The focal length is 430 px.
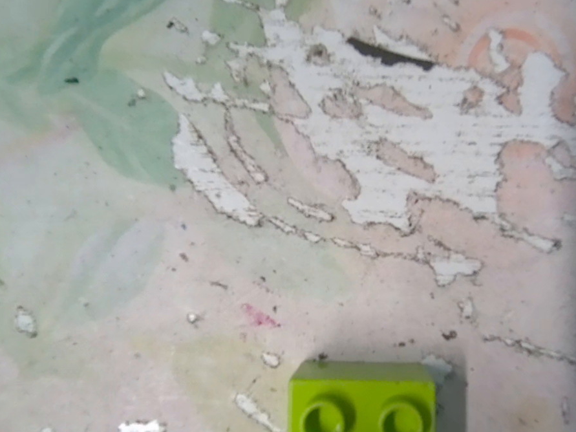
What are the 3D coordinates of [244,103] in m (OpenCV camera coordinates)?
(-0.010, -0.027, 0.122)

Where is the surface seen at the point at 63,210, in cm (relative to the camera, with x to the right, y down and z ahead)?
(-5.8, -0.1, 12.6)

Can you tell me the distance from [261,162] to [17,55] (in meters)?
0.072

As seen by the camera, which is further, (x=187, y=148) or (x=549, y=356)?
(x=187, y=148)

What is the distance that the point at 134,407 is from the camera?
11.7 cm

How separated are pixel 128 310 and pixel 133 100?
52mm

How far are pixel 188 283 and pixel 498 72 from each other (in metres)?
0.097

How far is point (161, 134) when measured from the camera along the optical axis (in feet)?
0.408

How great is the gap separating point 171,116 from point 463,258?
0.279ft

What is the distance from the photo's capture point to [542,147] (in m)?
0.107

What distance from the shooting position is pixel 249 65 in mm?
123

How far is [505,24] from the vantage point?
11.3cm

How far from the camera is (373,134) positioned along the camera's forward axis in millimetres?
115

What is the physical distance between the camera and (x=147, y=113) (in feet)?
0.412

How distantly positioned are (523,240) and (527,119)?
0.030m

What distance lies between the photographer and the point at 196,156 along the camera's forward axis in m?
0.122

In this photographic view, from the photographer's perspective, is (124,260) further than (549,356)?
Yes

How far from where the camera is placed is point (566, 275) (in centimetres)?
10.3

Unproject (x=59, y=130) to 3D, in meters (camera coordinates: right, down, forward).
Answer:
(-0.059, -0.021, 0.129)

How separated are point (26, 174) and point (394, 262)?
10.0cm
